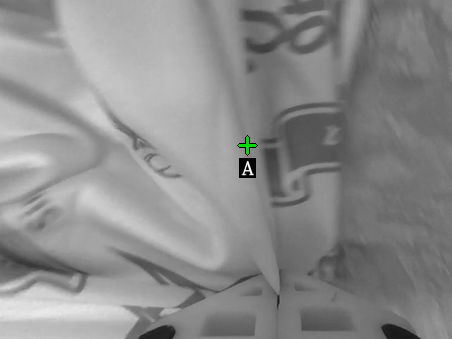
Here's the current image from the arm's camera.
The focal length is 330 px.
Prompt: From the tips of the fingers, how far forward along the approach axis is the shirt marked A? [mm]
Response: 14

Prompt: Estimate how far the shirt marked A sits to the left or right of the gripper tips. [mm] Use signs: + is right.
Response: -8

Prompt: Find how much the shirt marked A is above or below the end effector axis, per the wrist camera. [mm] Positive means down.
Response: -38

